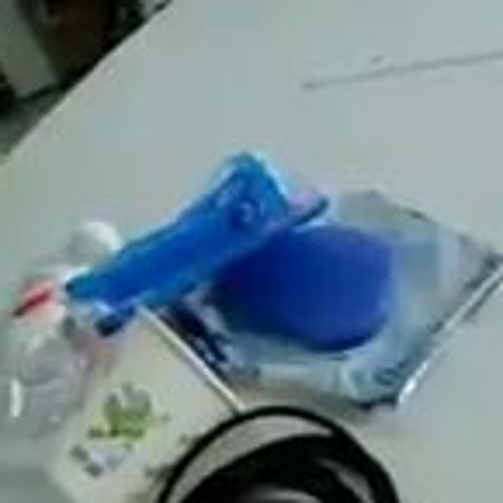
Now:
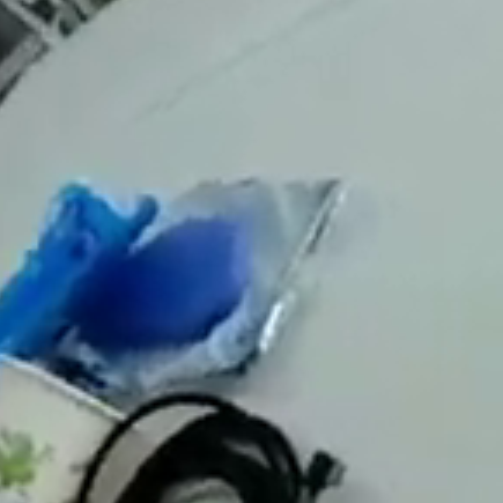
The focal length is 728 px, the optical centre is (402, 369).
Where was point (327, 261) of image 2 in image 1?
[476, 330]
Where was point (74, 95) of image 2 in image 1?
[246, 31]
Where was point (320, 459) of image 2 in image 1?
out of view
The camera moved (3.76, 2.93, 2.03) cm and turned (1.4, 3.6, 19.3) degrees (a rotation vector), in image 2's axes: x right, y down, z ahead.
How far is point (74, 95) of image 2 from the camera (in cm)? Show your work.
In image 1: (246, 31)
Lens distortion: too large to triangulate
Estimated depth ~ 76.3 cm
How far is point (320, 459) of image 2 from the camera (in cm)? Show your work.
In image 1: out of view, so can't triangulate
Estimated depth ~ 23.6 cm
